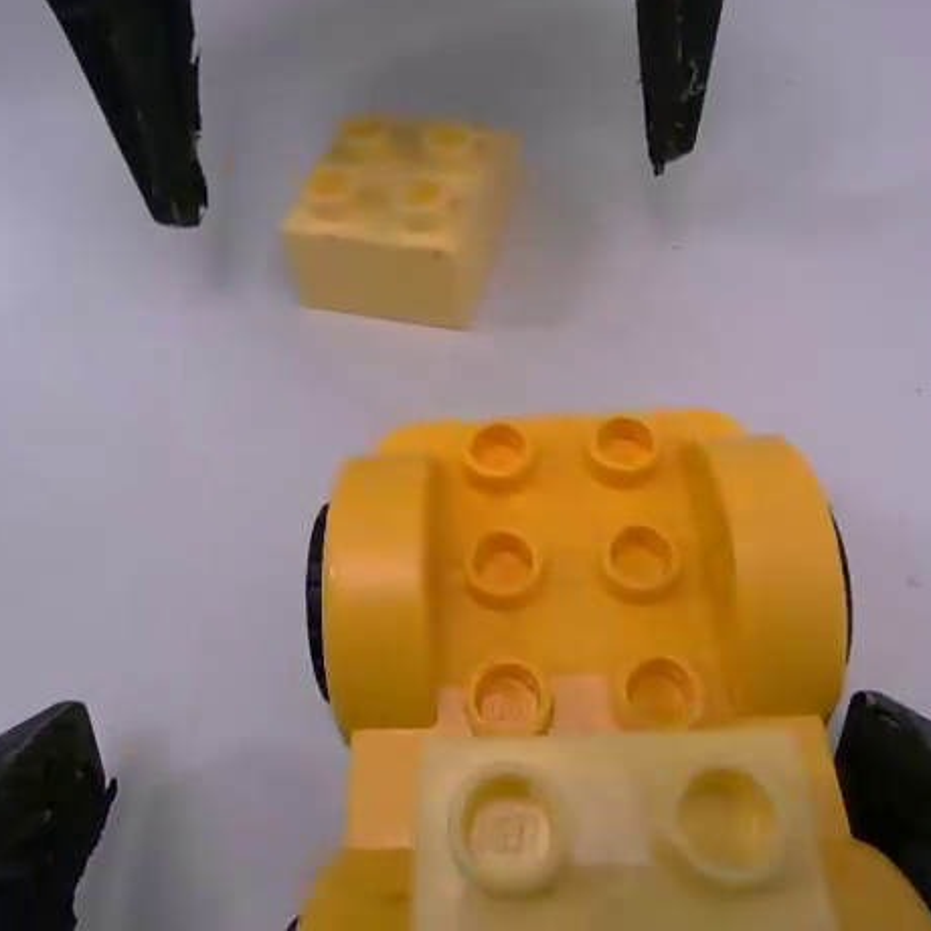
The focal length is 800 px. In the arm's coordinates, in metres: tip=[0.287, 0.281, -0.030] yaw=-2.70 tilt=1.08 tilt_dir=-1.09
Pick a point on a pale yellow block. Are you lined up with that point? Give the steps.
Pale yellow block: pixel (624, 832)
Where the gripper would land if it went straight down: (469, 745)
Error right in the picture ≈ 0.014 m
Error up in the picture ≈ -0.015 m
Picture right, in the arm's axes = (cos(yaw), sin(yaw)) = (cos(-2.70), sin(-2.70)) = (-0.904, -0.427)
Picture up, in the arm's axes = (-sin(yaw), cos(yaw)) = (0.427, -0.904)
Move = error right × picture right + error up × picture up = 0.014 × (-0.904, -0.427) + (-0.015) × (0.427, -0.904) = (-0.019, 0.008) m
Goal = tip + move = (0.287, 0.281) + (-0.019, 0.008) = (0.268, 0.289) m
Distance to move = √((-0.019)² + 0.008²) = 0.021 m
Lined up (within 0.02 m)? 0.021 ≥ 0.02, so no
